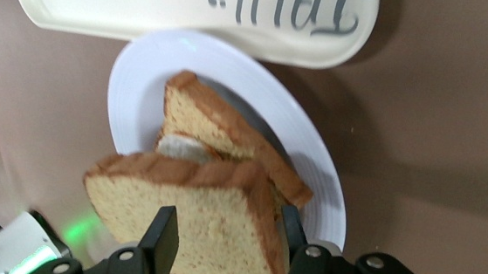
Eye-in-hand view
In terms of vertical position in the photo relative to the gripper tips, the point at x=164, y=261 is further down.
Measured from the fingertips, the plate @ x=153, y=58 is 13 cm away.
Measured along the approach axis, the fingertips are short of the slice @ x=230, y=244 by 4 cm.
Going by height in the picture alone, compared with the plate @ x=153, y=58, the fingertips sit lower.
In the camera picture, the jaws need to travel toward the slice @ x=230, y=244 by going down.
